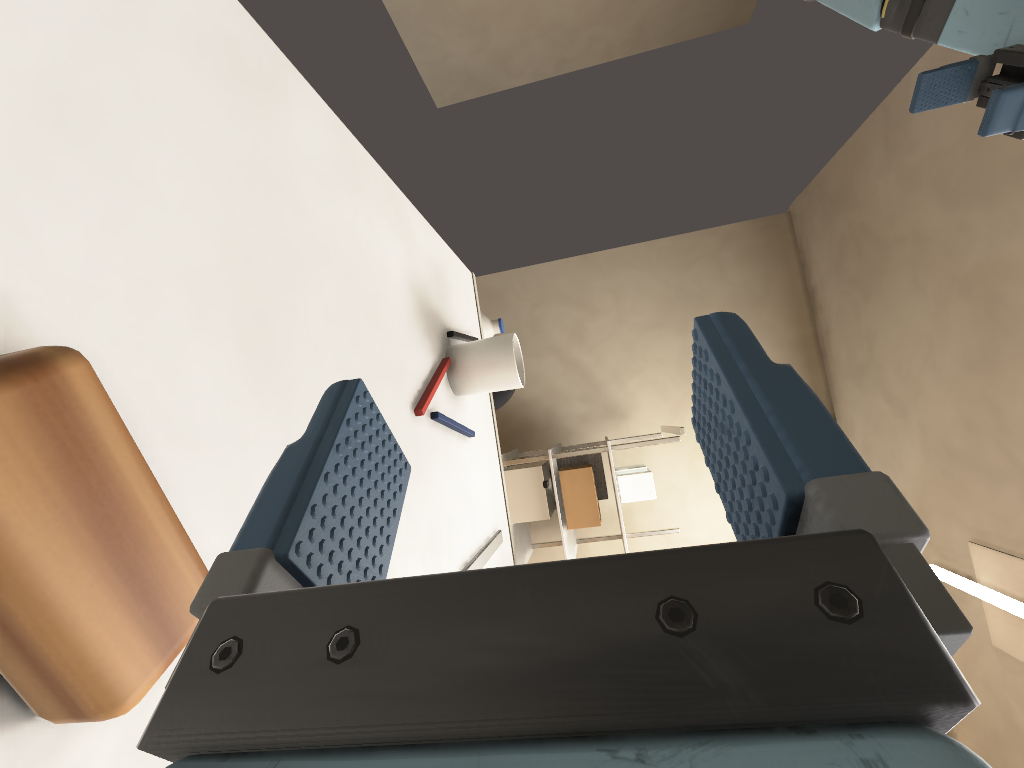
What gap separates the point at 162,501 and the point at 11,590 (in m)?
0.052

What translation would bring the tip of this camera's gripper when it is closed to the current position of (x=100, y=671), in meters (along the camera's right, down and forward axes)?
(-0.146, 0.093, 0.031)

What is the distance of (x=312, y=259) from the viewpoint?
41.1cm

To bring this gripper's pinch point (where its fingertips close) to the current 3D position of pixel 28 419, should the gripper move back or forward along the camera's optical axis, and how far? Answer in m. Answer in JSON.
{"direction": "forward", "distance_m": 0.021}

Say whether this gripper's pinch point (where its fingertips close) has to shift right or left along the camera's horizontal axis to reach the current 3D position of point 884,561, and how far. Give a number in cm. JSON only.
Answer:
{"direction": "right", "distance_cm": 3.8}

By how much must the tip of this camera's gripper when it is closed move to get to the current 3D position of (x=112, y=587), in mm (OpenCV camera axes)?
(-148, 67, 38)

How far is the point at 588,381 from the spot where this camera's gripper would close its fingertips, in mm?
4180

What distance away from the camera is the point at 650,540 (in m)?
4.061

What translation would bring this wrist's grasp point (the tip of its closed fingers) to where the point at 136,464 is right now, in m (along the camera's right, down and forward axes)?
(-0.152, 0.026, 0.054)

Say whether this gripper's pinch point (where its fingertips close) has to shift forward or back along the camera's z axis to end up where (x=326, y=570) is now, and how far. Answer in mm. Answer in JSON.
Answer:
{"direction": "back", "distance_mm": 35}

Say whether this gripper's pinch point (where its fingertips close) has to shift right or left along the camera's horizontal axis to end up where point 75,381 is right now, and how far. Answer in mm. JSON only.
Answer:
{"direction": "left", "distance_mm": 160}

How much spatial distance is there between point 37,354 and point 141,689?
125 mm

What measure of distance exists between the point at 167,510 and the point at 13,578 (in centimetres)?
5.2

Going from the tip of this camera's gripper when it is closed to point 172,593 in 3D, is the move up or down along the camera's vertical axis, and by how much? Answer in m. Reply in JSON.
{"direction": "down", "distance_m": 0.079}

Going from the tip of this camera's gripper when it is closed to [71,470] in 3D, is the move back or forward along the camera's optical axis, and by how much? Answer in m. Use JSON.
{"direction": "forward", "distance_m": 0.031}

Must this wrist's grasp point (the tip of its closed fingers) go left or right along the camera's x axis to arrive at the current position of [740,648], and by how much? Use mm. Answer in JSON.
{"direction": "right", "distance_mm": 19}

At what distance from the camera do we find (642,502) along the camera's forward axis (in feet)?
13.437

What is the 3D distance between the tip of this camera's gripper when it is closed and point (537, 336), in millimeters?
4267

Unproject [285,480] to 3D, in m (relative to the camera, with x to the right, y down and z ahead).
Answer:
(-0.048, 0.020, 0.100)

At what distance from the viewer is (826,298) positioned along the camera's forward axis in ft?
12.182
